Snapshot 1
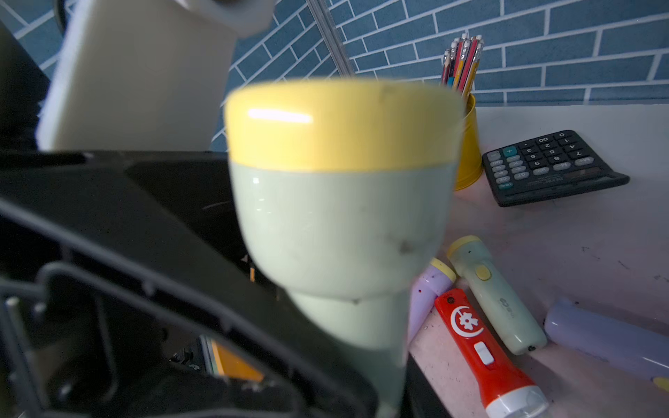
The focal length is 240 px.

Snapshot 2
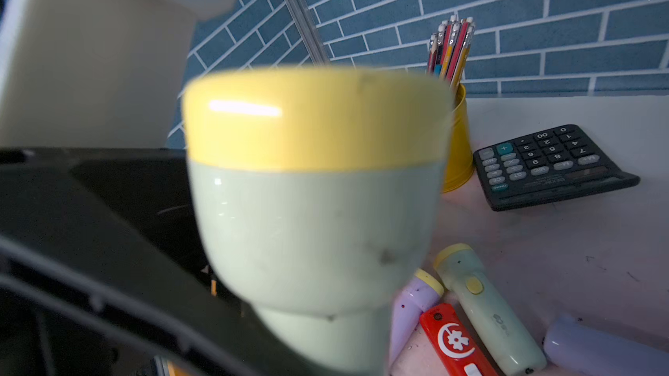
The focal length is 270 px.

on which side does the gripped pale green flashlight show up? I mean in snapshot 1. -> Right.
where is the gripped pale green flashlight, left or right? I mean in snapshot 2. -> Right.
